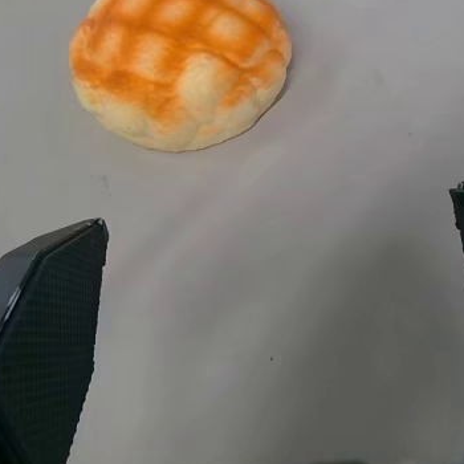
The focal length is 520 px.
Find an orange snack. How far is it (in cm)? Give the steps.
Pixel: (180, 52)
Opposite edges: (93, 6), (266, 109)
Apparent span = sqrt((266 - 93)^2 + (109 - 6)^2) = 201 px
Real span ≈ 8.4 cm
Distance = focal length * real span / apparent span = 520 * 8.4 / 201 = 21.7 cm
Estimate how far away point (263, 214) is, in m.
0.199
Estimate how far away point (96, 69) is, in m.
0.206
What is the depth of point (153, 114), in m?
0.200
